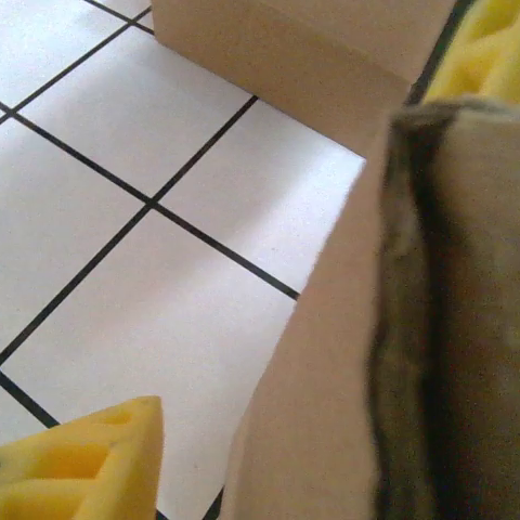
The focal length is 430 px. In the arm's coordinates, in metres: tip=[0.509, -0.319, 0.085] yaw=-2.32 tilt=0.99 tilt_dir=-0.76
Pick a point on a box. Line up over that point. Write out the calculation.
Box: at (334, 62)
Spot straight below the gripper: (210, 454)
Error right in the picture: about 0.056 m
Error up in the picture: about 0.160 m
Picture right, in the arm's axes = (cos(yaw), sin(yaw)) = (cos(-2.32), sin(-2.32)) = (-0.681, -0.732)
Picture up, in the arm's axes = (-sin(yaw), cos(yaw)) = (0.732, -0.681)
Move = error right * picture right + error up * picture up = 0.056 * (-0.681, -0.732) + 0.160 * (0.732, -0.681) = (0.079, -0.150) m
New position = tip + move = (0.509, -0.319) + (0.079, -0.150) = (0.588, -0.469) m
Distance to move = sqrt(0.079^2 + (-0.150)^2) = 0.170 m
Lined up before moving (within 0.02 m)? 0.170 >= 0.02, so no
